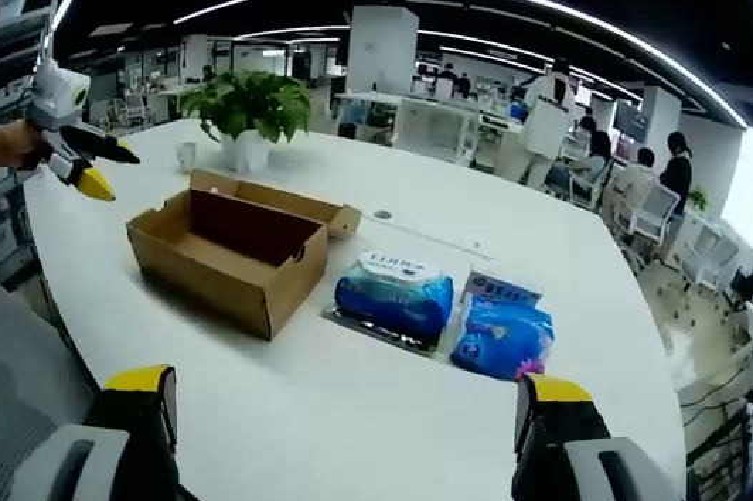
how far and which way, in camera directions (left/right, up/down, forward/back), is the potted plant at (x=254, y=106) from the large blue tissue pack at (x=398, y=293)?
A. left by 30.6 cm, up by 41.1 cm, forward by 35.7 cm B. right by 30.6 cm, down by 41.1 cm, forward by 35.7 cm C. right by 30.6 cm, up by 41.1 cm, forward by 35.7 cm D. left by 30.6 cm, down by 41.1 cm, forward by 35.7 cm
A

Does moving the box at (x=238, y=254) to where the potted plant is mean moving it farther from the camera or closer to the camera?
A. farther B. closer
A

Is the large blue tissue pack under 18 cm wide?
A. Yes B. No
A

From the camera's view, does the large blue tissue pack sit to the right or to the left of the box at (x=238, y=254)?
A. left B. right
B

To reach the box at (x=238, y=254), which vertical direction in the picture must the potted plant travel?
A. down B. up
A

